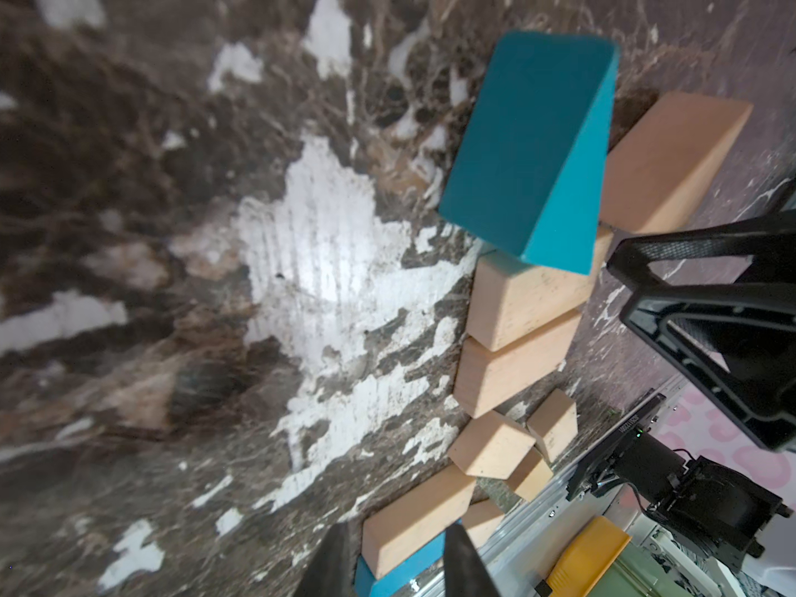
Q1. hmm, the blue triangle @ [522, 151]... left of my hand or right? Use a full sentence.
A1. Measured against the claw, the blue triangle @ [522, 151] lies right.

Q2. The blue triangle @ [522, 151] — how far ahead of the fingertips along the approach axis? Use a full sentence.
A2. Ignoring sideways offset, the blue triangle @ [522, 151] is ahead of the fingertips along the tool axis by 1.1 inches.

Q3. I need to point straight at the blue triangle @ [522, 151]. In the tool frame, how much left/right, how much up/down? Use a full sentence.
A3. Aligning the claw with the blue triangle @ [522, 151] in the gripper's frame takes 1.1 inches right and 3.3 inches up.

